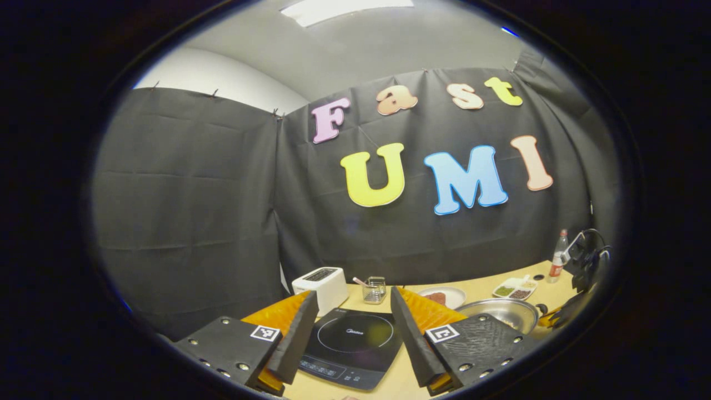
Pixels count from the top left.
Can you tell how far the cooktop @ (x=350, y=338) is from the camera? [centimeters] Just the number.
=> 34.1
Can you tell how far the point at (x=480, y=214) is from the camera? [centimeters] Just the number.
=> 68.4
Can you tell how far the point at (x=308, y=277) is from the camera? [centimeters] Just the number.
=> 62.2
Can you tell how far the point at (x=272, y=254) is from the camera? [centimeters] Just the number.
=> 100.8
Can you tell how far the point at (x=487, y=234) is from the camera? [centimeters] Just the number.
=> 66.2
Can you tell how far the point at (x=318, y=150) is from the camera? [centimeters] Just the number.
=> 107.2
